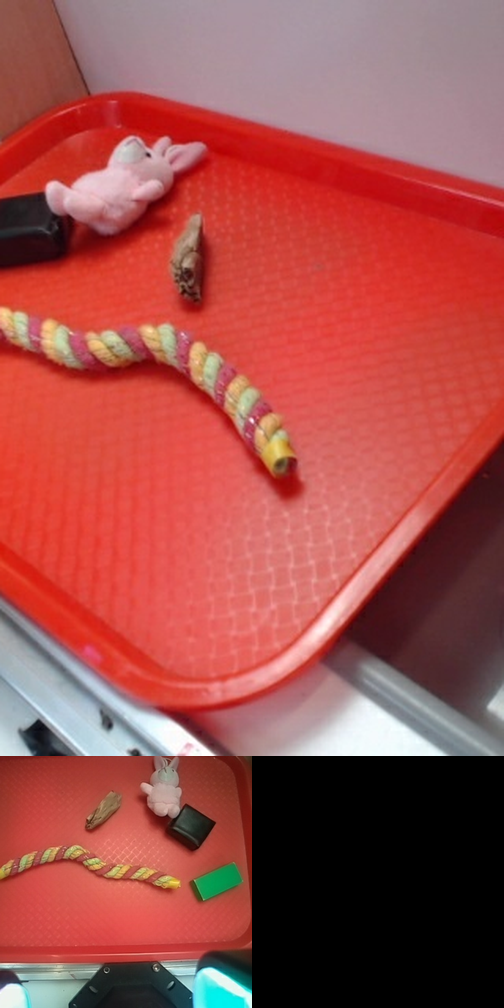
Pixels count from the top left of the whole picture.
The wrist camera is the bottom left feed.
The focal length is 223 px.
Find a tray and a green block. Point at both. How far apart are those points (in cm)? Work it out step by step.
Tray: pixel (31, 804), depth ≈ 29.9 cm
Green block: pixel (216, 881), depth ≈ 29.0 cm
Difference in the image plane ≈ 27.1 cm
Depth difference = 29.9 - 29.0 = 0.9 cm
Distance = √(difference in the image plane² + depth difference²) = √(27.1² + 0.9²) = 27.1 cm
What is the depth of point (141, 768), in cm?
30.8
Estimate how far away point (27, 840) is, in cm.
29.5
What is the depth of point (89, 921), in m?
0.287
